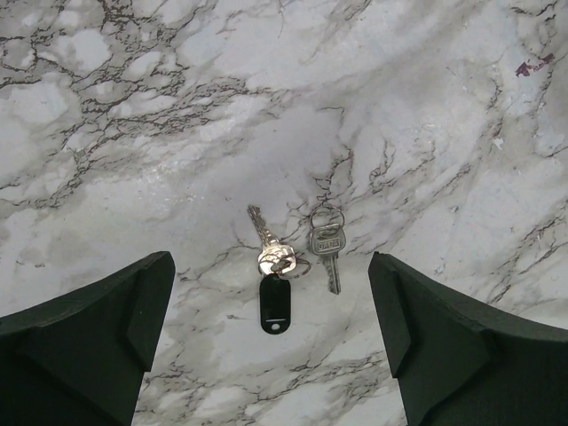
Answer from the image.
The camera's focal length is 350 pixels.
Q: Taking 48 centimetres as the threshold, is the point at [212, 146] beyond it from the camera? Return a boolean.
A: false
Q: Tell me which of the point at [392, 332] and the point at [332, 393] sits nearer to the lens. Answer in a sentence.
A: Between the point at [392, 332] and the point at [332, 393], the one closer to the camera is the point at [392, 332].
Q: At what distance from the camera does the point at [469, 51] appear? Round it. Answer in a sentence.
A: From the lens, the point at [469, 51] is about 21 centimetres away.
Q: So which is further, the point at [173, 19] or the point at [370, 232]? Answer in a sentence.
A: Depth comparison of the point at [173, 19] and the point at [370, 232]: the farther is the point at [370, 232].
